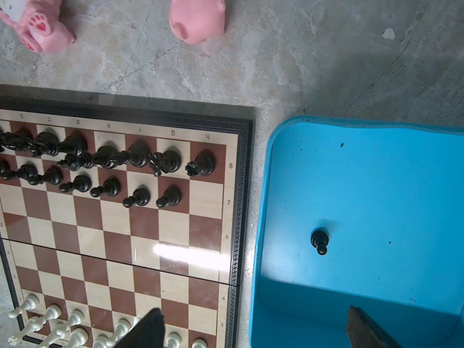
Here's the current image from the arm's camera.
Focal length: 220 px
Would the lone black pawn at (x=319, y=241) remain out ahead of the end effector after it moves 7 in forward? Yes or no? No.
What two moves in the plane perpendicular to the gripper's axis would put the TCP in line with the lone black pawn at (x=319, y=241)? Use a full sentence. The sideways and vertical offset from the gripper's axis to the lone black pawn at (x=319, y=241) is 2.3 in right and 1.3 in down.
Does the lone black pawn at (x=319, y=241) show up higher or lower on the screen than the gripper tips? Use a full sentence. In the photo, the lone black pawn at (x=319, y=241) appears higher than the gripper tips.
